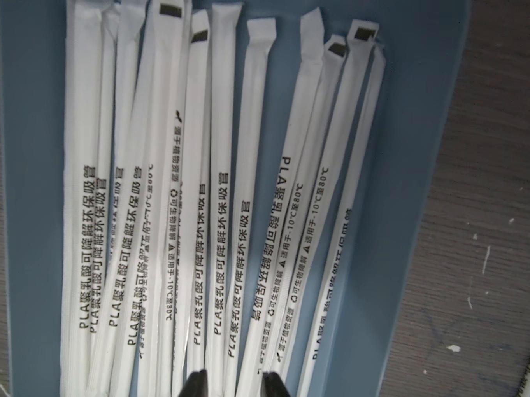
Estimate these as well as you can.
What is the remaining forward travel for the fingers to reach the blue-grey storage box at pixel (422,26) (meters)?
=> 0.081 m forward.
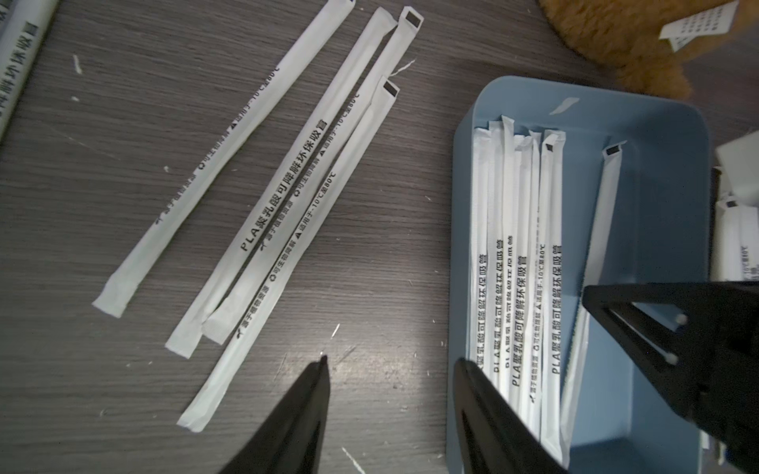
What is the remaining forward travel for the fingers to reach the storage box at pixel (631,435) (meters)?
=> 0.059 m forward.
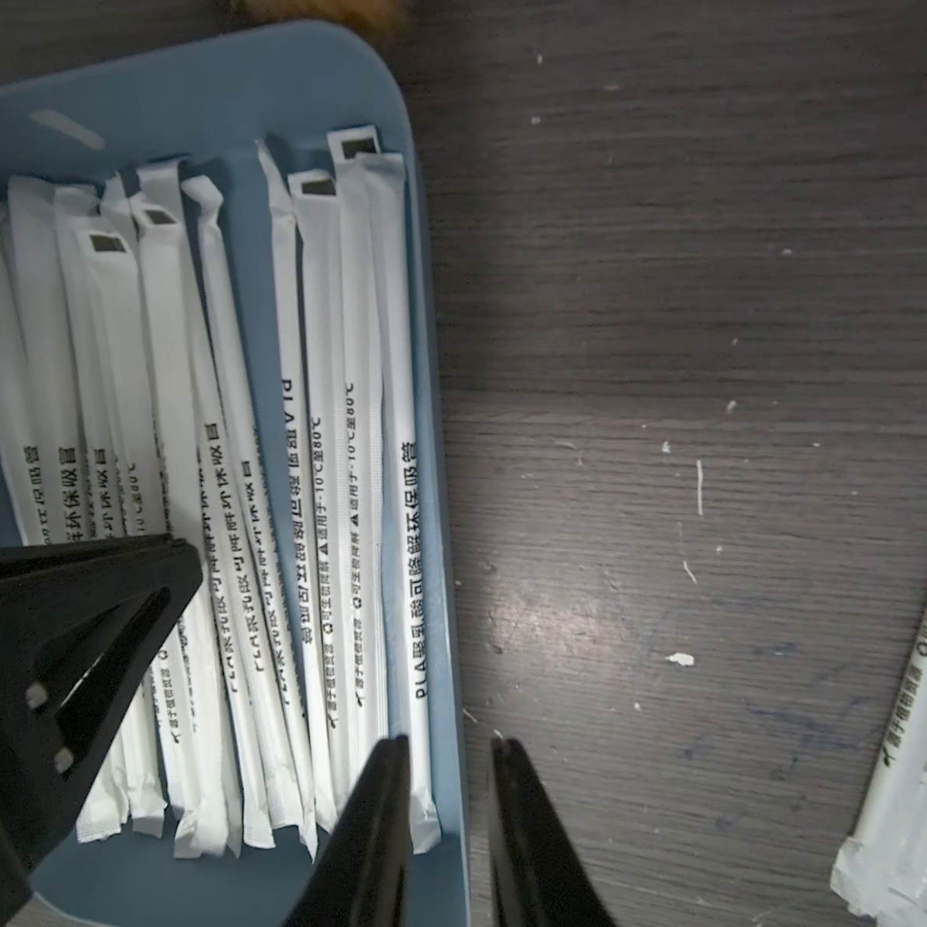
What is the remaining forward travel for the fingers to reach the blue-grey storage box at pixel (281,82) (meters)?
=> 0.097 m forward.
